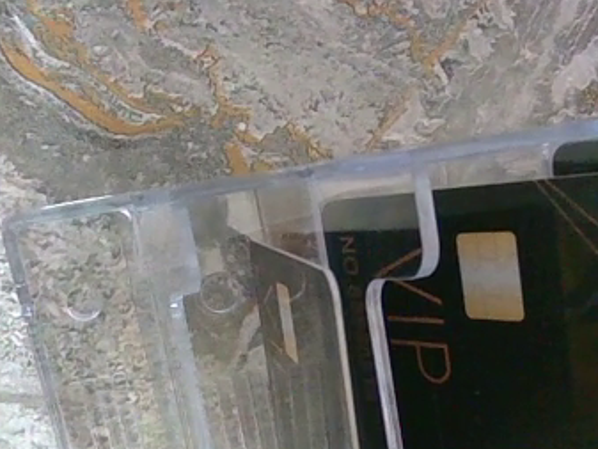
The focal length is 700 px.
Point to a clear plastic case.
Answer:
[123, 362]

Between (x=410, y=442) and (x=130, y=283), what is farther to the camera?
(x=130, y=283)

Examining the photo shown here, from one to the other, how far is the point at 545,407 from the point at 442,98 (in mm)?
90

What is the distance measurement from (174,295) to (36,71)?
4.9cm

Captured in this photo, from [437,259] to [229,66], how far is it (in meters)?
0.07

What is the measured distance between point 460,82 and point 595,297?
0.09m

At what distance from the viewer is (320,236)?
0.320 feet

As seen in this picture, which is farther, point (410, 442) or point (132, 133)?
point (132, 133)

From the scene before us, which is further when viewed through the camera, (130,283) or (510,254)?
(130,283)

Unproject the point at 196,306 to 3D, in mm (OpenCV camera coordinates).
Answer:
(-21, 17, 144)

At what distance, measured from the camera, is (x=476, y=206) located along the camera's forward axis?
0.266 feet

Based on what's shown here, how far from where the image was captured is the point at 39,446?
139mm

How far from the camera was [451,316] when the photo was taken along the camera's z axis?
0.09 metres

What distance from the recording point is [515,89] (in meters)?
0.16

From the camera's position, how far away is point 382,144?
151mm

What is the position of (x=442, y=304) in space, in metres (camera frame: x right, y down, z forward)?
(0.018, 0.010, 0.086)

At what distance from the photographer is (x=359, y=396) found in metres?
0.09

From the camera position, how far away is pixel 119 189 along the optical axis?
0.14m

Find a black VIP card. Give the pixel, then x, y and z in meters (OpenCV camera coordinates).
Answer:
(582, 398), at (0.032, 0.020, 0.075)
